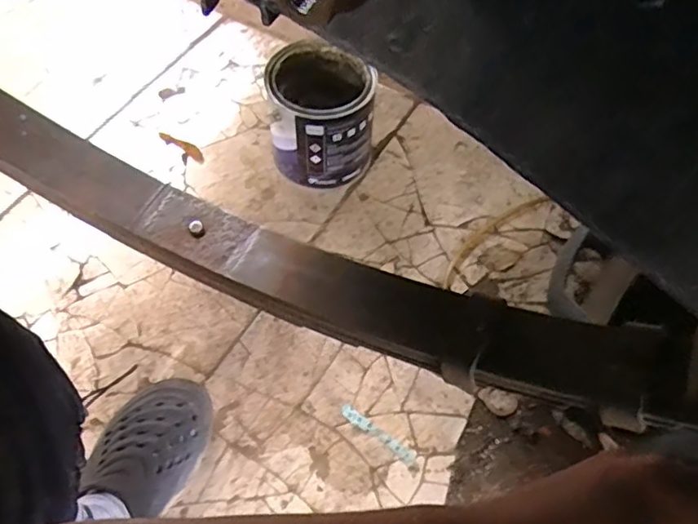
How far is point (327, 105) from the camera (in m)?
0.78
